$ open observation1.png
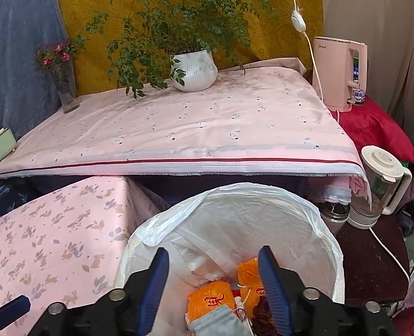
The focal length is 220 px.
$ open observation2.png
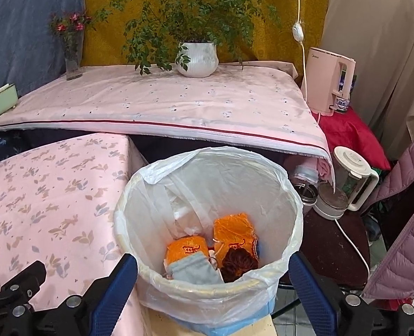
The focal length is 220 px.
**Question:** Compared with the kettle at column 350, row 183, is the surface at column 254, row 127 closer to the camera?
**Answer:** yep

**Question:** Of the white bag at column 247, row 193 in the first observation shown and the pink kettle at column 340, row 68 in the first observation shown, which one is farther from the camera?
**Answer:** the pink kettle

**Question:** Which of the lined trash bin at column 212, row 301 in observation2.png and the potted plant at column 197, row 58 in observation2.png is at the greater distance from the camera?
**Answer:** the potted plant

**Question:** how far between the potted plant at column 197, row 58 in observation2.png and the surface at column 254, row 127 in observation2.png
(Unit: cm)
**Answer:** 44.4 centimetres

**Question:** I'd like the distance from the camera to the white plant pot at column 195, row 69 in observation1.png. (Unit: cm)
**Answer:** 64.7 centimetres

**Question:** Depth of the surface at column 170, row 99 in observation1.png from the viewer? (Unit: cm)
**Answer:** 66.2 centimetres

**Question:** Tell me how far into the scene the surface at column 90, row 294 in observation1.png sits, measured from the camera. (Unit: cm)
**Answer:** 20.3 centimetres

